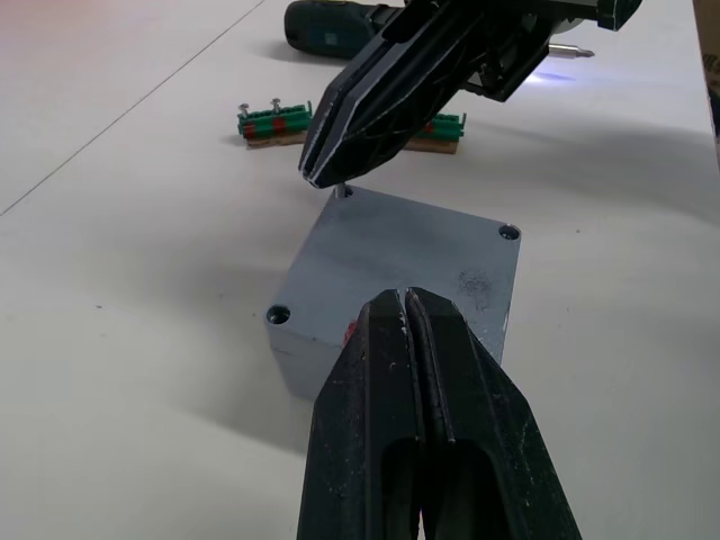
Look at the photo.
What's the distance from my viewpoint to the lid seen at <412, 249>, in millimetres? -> 154 mm
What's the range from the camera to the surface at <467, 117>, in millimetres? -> 303 mm
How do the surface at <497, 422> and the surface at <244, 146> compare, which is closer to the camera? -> the surface at <497, 422>
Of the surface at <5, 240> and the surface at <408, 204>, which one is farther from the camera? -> the surface at <5, 240>
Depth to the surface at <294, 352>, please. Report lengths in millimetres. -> 144 mm
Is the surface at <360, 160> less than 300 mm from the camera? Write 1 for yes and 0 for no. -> 1
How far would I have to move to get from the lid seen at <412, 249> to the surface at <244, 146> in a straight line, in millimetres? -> 174 mm
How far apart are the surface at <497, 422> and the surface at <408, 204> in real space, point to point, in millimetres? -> 114 mm
